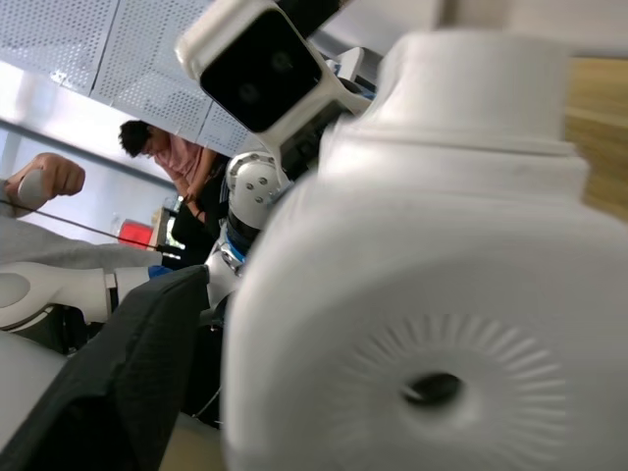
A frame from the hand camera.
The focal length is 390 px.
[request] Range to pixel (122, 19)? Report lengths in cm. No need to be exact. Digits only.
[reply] 131
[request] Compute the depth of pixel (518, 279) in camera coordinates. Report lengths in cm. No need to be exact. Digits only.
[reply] 7
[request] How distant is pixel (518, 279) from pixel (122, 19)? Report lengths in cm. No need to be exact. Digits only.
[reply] 162
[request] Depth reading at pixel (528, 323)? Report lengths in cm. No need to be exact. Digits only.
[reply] 7
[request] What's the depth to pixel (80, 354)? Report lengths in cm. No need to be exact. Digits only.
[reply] 7
